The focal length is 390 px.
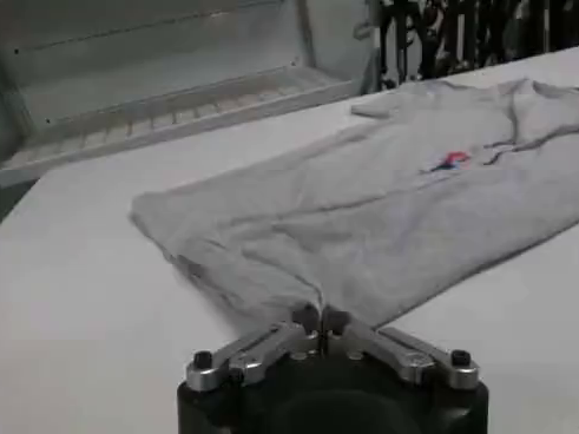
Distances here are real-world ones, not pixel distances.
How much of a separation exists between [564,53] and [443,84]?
270mm

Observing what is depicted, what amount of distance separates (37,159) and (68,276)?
729 mm

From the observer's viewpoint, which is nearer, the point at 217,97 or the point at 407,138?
the point at 407,138

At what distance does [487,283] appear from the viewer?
0.257 metres

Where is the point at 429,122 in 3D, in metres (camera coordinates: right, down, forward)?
(0.189, -0.127, 0.520)

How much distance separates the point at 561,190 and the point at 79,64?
4.162 ft

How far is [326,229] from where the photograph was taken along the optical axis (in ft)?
1.047

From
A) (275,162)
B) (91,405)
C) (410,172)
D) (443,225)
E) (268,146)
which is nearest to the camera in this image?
(91,405)

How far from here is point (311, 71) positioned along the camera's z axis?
1.257 meters

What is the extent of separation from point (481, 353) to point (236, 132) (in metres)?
0.502

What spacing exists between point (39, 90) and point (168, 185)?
94.8 cm

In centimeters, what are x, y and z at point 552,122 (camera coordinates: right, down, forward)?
(29.4, -10.6, 42.7)

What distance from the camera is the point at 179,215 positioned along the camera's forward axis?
400 millimetres

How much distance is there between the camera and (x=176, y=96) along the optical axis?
48.61 inches

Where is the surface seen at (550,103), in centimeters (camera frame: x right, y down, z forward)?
(32.6, -14.2, 47.9)

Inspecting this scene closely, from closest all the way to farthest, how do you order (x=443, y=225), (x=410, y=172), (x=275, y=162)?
1. (x=443, y=225)
2. (x=410, y=172)
3. (x=275, y=162)

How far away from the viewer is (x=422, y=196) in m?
0.344

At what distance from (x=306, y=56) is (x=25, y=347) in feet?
4.137

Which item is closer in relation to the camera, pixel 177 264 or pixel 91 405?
pixel 91 405

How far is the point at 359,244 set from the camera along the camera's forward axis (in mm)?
303

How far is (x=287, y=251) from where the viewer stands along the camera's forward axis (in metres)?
0.289

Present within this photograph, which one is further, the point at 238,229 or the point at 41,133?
the point at 41,133

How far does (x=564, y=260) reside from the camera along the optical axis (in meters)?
0.264
